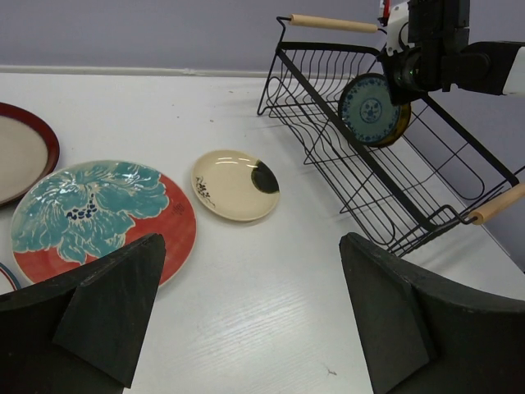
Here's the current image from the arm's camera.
Input: State the distance between the gripper fingertips and the cream plate @ (234, 184). [cm] Tell me briefly.
Output: About 40.1 centimeters straight-line.
Input: Tell me how far into the scene the red-rimmed beige plate @ (20, 152) sits, measured from the camera. [cm] Tell me briefly.
Output: Its depth is about 43.8 centimeters.
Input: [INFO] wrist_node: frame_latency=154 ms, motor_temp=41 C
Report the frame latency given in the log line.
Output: 154 ms
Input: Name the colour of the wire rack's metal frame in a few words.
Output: Black
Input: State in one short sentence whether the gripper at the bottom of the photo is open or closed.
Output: The gripper is open.
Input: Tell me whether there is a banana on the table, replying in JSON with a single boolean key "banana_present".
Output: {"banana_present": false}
Input: What lateral offset do the fingertips have to make up to be aligned with the red-and-teal floral plate @ (91, 208) in cm? Tell me briefly.
Output: I'd say 22.3 centimeters to the left.
